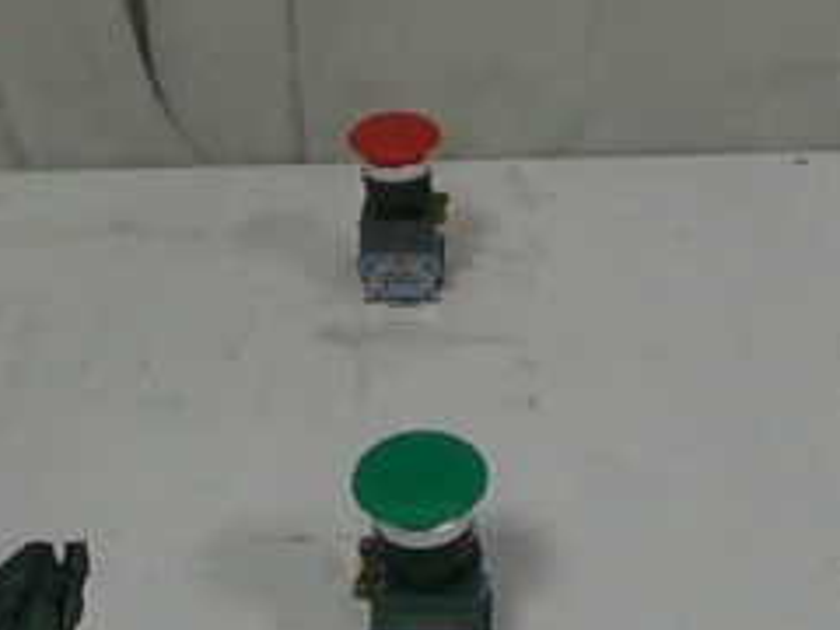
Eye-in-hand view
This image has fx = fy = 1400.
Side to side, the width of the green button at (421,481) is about 3.7 cm.
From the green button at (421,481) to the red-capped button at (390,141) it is 21.3 cm.
